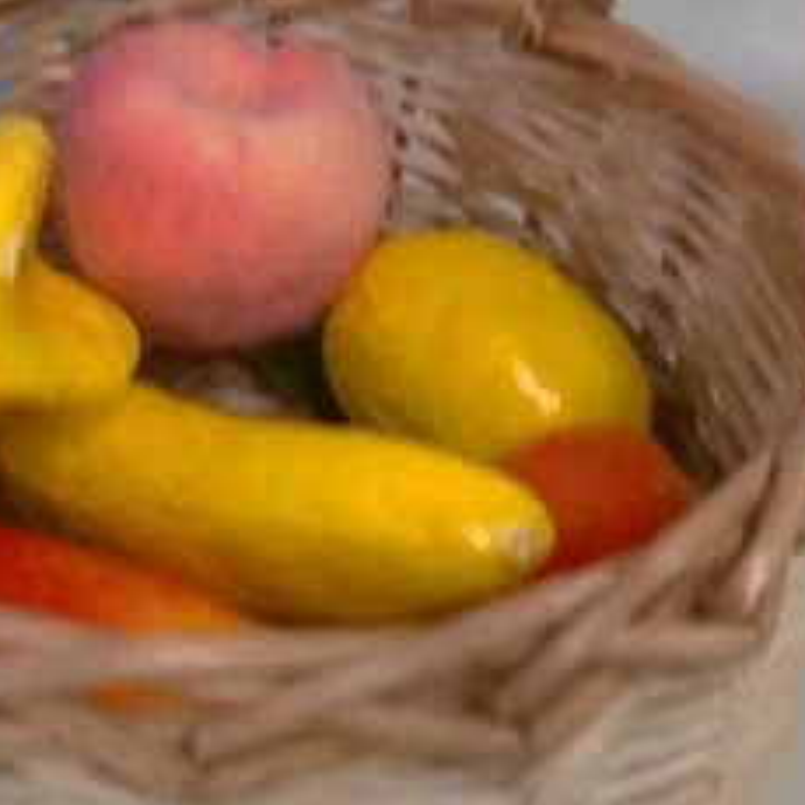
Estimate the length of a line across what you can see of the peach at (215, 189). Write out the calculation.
True size ≈ 6.4 cm
Edge pixels: (182, 346), (248, 35)
Size in the image = √((248 - 182)² + (346 - 35)²) = 318 px
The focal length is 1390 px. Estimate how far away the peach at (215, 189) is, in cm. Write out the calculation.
Distance from the camera = focal length · true size / size in the image = 1390 · 6.4 / 318 = 28.0 cm
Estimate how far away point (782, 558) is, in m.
0.161
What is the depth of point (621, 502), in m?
0.213
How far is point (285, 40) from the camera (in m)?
0.299
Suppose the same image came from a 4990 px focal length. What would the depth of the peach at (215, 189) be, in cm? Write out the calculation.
Distance from the camera = focal length · true size / size in the image = 4990 · 6.4 / 318 = 100.4 cm
